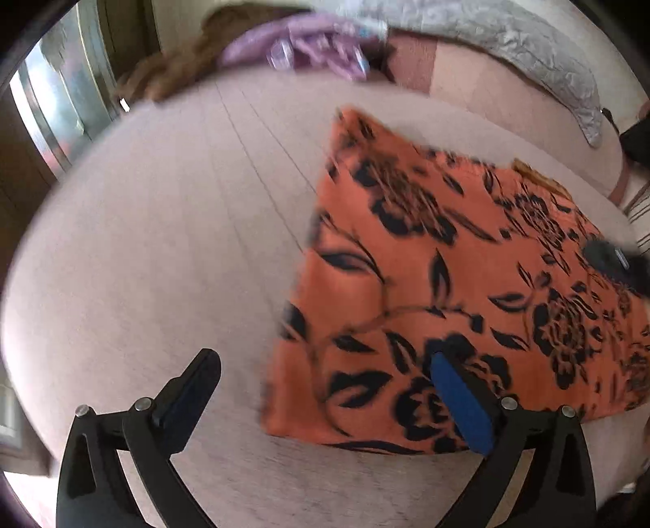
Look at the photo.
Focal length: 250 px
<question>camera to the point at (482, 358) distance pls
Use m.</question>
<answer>around 0.114m</answer>
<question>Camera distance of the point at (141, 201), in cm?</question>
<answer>around 19.6cm</answer>
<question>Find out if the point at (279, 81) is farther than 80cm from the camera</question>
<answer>no</answer>
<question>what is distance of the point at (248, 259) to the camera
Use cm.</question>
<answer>around 16.6cm</answer>
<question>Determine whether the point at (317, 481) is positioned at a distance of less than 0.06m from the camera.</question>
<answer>no</answer>
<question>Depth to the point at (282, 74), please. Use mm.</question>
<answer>around 332mm</answer>
